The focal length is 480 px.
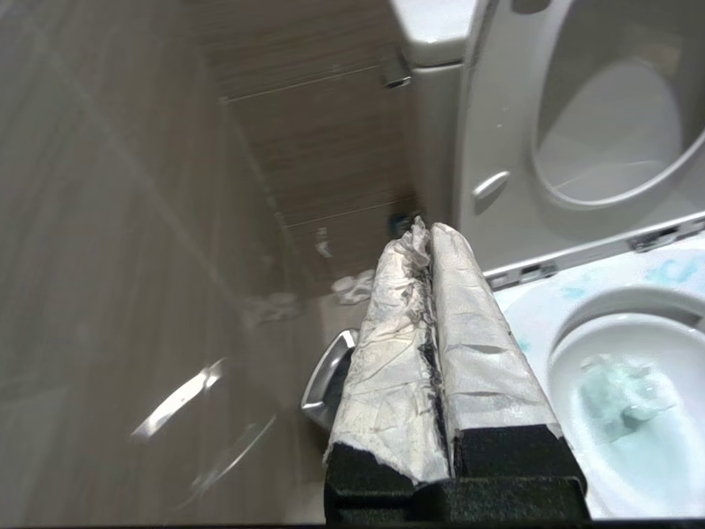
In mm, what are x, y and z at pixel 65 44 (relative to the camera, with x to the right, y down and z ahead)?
(-219, -168, 378)

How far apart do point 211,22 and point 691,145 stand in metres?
0.653

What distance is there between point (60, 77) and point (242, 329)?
0.358 metres

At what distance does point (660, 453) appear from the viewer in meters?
0.633

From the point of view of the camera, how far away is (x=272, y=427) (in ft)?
2.193

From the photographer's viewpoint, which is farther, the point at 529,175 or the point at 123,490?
the point at 529,175

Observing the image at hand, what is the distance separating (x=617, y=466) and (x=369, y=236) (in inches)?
26.06

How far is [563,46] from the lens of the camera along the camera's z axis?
0.460 metres

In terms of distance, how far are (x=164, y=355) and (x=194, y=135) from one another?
310 mm

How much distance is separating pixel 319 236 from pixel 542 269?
557mm

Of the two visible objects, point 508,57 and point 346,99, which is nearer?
point 508,57

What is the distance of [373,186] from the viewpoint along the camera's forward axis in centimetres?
97.4

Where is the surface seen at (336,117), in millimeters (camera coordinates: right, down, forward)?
(-25, -255, 837)

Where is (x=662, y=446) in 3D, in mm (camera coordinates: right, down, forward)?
(440, 258, 636)

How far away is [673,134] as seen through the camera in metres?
0.544

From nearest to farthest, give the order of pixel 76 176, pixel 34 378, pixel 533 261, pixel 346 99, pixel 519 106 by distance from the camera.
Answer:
pixel 34 378
pixel 76 176
pixel 519 106
pixel 533 261
pixel 346 99

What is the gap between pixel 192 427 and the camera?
43.6 centimetres

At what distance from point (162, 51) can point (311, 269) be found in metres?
0.668

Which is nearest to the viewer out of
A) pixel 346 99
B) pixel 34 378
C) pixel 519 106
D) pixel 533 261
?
pixel 34 378

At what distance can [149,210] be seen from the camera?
449 mm

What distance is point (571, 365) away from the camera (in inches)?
26.87

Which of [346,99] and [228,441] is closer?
[228,441]

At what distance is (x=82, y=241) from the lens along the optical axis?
0.340 meters
